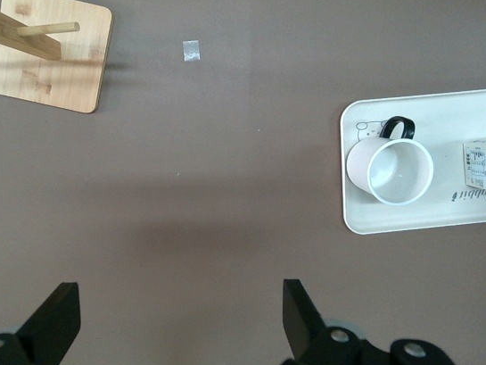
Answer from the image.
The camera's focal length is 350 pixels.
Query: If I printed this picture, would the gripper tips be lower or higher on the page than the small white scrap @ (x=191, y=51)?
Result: Lower
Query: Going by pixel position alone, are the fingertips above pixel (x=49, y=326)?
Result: Yes
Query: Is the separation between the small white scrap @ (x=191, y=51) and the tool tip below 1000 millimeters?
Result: Yes
